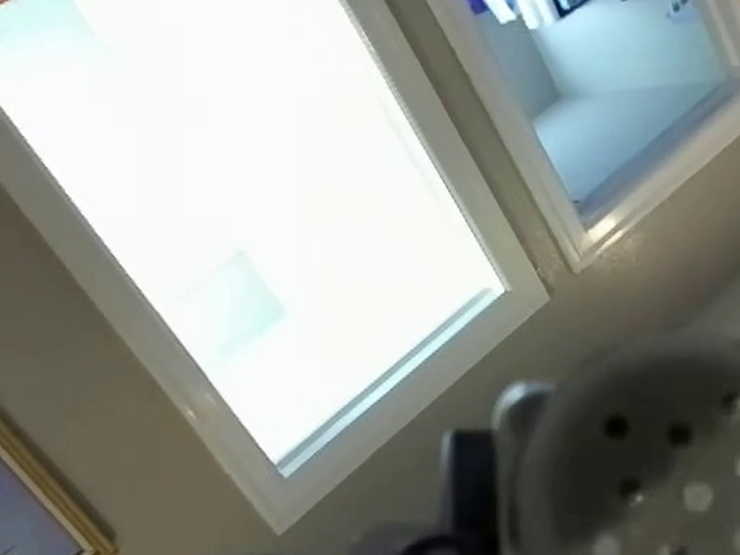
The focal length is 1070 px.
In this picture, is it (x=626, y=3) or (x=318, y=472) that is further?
(x=626, y=3)

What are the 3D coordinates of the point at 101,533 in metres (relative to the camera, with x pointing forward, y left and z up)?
(2.210, 0.548, -0.528)

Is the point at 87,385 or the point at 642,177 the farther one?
the point at 642,177

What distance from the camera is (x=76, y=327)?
219.2cm

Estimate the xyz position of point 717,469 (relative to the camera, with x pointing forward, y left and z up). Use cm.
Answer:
(13.1, -4.4, -2.4)

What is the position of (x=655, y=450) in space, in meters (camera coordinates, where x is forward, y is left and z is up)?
(0.132, -0.036, -0.022)

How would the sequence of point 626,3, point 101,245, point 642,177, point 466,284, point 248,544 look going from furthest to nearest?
point 626,3, point 642,177, point 466,284, point 248,544, point 101,245

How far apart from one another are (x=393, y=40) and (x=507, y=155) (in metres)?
0.413

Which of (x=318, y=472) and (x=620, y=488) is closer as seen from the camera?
(x=620, y=488)

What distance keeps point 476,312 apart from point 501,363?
0.183 m

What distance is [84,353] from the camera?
7.209ft

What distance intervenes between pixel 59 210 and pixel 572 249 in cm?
131.7

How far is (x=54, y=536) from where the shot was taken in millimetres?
2160

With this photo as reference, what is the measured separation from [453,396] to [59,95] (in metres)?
1.342

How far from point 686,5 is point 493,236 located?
4.961ft

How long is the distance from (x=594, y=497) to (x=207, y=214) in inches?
112.94

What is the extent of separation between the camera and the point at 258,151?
294.6cm

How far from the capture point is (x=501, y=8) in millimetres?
4417

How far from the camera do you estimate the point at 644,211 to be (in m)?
2.957

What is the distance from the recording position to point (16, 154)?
6.944ft

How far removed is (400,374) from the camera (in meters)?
2.578

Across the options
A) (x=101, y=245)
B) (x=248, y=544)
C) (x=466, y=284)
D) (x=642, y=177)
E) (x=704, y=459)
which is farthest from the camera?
(x=642, y=177)

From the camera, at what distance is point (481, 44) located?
2.646m
